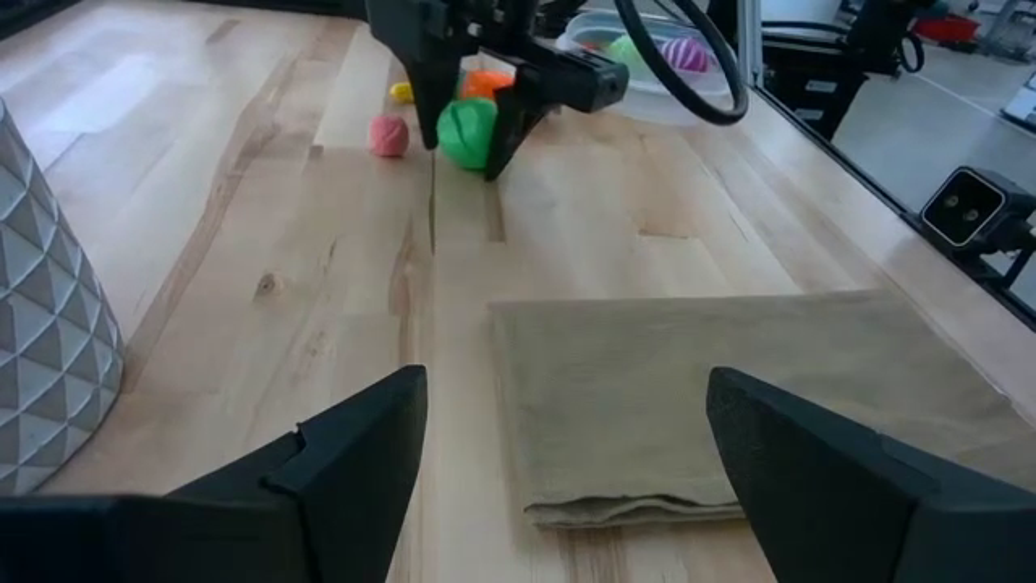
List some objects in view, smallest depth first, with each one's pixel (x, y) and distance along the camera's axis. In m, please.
white textured vase: [62, 345]; 0.168 m
folded beige cloth: [604, 413]; 0.225 m
black camera: [975, 212]; 0.348 m
pink ball: [389, 135]; 0.360 m
pink ball: [687, 54]; 0.524 m

